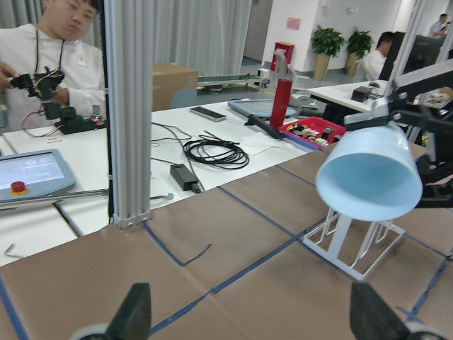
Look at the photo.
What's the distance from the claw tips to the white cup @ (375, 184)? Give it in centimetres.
Roughly 27.9 centimetres
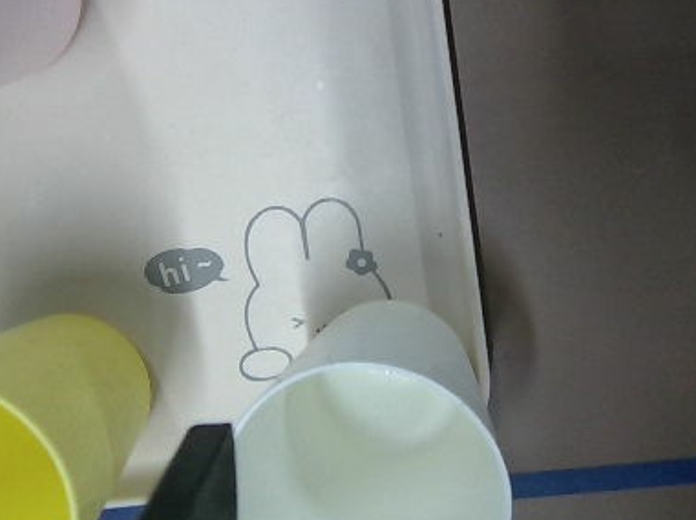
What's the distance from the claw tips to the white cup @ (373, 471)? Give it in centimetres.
Roughly 14.9 centimetres
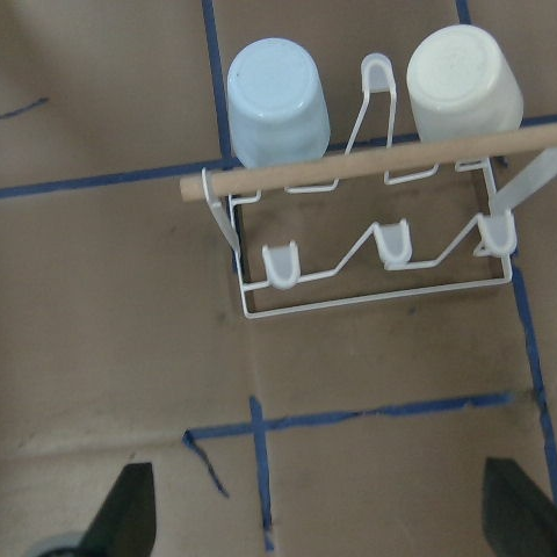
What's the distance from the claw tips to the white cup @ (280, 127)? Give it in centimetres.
Roughly 22.9 centimetres
